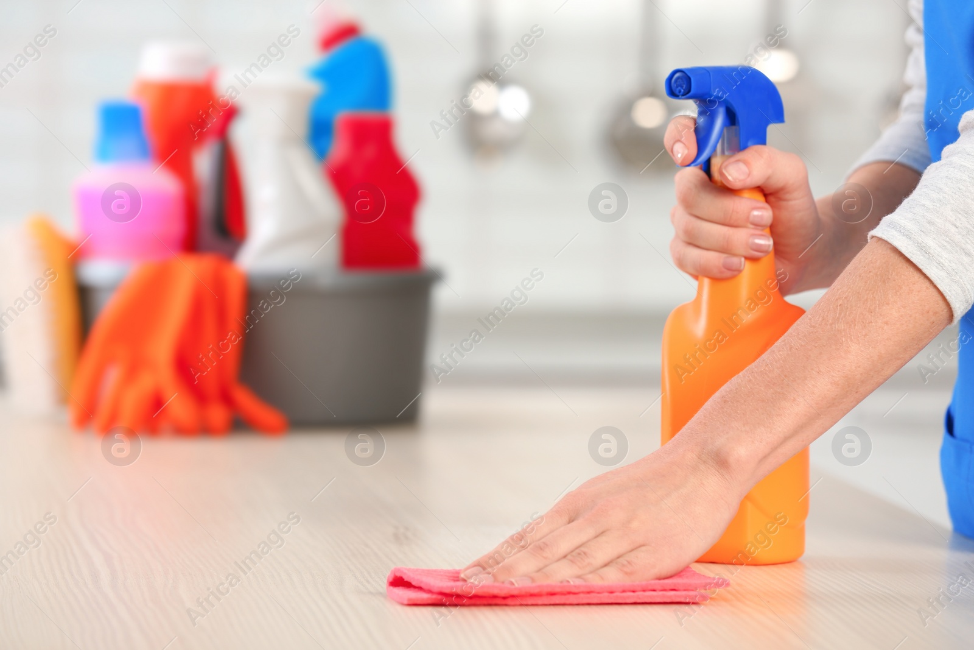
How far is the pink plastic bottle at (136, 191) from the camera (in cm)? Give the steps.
Edges: (129, 101), (129, 261)
Real span ≈ 18.4 cm
Span in pixels = 261 - 101 = 160 px
Focal length ≈ 2430 px
Depth = focal length * real span / span in pixels = 2430 * 18.4 / 160 = 279.4 cm
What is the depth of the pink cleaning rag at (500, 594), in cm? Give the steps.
Edges: (385, 585), (726, 585)
Real span ≈ 27.9 cm
Span in pixels = 726 - 385 = 341 px
Depth = focal length * real span / span in pixels = 2430 * 27.9 / 341 = 198.8 cm
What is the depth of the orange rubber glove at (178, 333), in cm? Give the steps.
Edges: (70, 420), (287, 420)
Real span ≈ 24.6 cm
Span in pixels = 287 - 70 = 217 px
Depth = focal length * real span / span in pixels = 2430 * 24.6 / 217 = 275.5 cm
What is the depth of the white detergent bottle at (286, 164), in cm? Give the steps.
Edges: (281, 72), (286, 271)
Real span ≈ 22.7 cm
Span in pixels = sqrt((286 - 281)^2 + (271 - 72)^2) = 199 px
Depth = focal length * real span / span in pixels = 2430 * 22.7 / 199 = 277.2 cm
